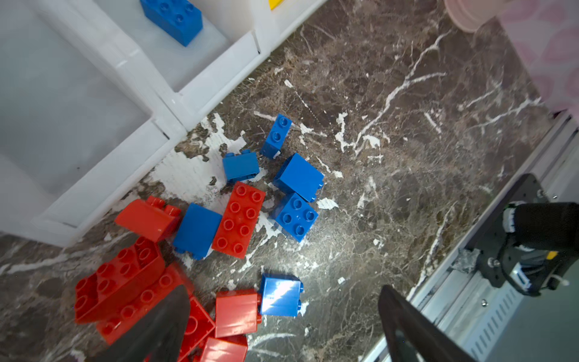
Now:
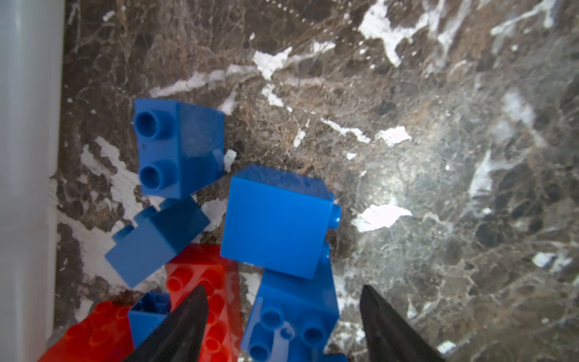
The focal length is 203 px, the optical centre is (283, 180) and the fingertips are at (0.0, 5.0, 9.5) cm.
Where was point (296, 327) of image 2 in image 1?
[305, 212]
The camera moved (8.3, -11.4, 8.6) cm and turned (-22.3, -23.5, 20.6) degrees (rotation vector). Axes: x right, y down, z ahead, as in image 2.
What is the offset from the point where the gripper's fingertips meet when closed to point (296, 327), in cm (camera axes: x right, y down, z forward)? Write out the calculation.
In image 1: (305, 212)
Lens distortion: small
Corrected for the turn = (305, 212) rotated by (22.3, 23.5, -20.6) degrees = (396, 102)
Shift in y = 102 - 327 = -225 px
Pixels from centre = 102 - 180 = -78 px
Depth = (focal length * move down - pixels from centre * move ahead) / shift = (203 * (-11.4) - (-78) * 8.6) / (-225) = (-2314.2 - (-670.8)) / (-225) = -1643.4 / (-225) = 7.3 cm
Right of the camera: about 0.5 cm
Down from the camera: about 5.0 cm
From the fingertips = (right, down, depth) - fingertips = (0.5, 5.0, 7.3) - (0.0, 5.0, 9.5) = (0.5, 0.0, -2.2) cm
Between the fingers? maybe
